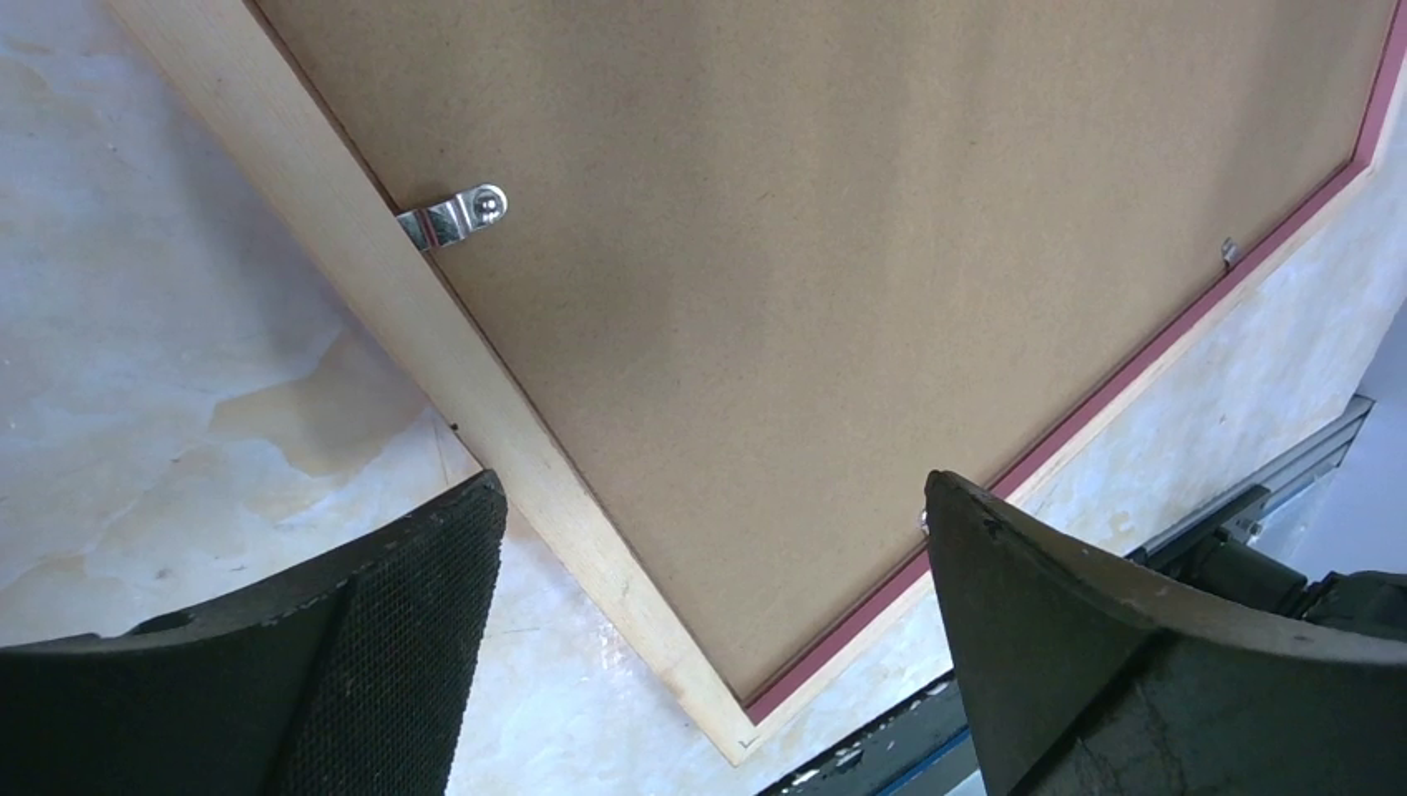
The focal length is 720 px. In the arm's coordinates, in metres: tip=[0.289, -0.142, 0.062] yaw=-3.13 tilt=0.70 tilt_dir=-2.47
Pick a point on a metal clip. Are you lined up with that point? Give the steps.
Metal clip: at (437, 224)
Where the gripper would land if lowered straight down: (623, 413)
Gap right in the image: about -0.038 m
Gap up in the image: about 0.053 m
Image right, in the arm's axes = (cos(yaw), sin(yaw)) = (cos(-3.13), sin(-3.13)) = (-1.000, -0.012)
Image up, in the arm's axes = (-sin(yaw), cos(yaw)) = (0.012, -1.000)
Move = gap right * image right + gap up * image up = -0.038 * (-1.000, -0.012) + 0.053 * (0.012, -1.000) = (0.039, -0.053) m
Goal = tip + move = (0.289, -0.142) + (0.039, -0.053) = (0.328, -0.195) m
Distance to move = sqrt(0.039^2 + (-0.053)^2) = 0.066 m
Lined up (within 0.02 m)? 0.066 >= 0.02, so no
